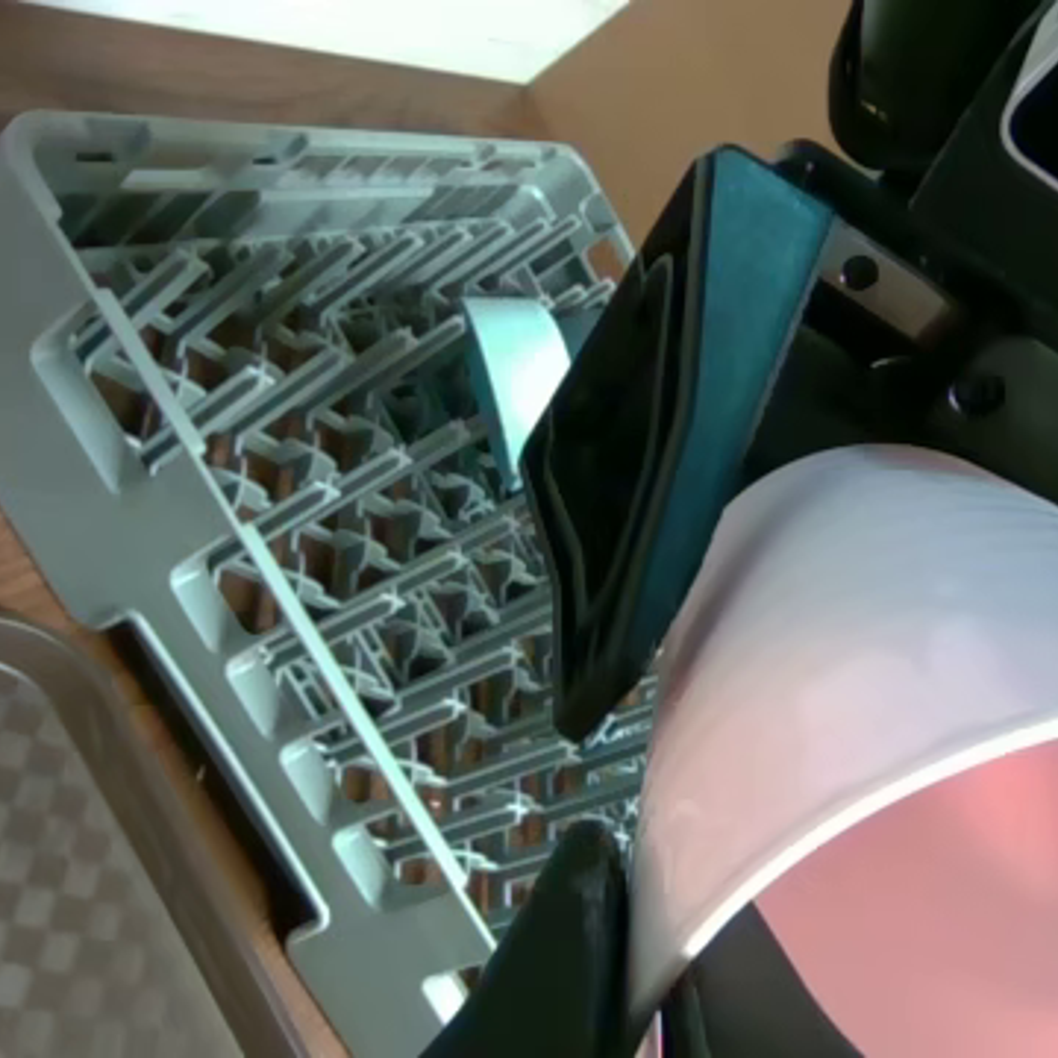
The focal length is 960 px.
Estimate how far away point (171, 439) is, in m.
0.342
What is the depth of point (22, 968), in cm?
31.8
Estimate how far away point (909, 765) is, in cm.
5.9
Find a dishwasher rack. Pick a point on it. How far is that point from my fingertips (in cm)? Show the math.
Where the fingertips would meet: pixel (626, 868), depth ~ 9.5 cm
Dishwasher rack: pixel (168, 292), depth ~ 38.9 cm
Ahead = object depth - fingertip depth = 38.9 - 9.5 = 29.4 cm
Right of the fingertips ~ -19.0 cm
Down from the fingertips ~ -13.1 cm
Straight-line distance = sqrt(ahead**2 + right**2 + down**2) = sqrt(29.4**2 + (-19.0)**2 + (-13.1)**2) = 37.4 cm
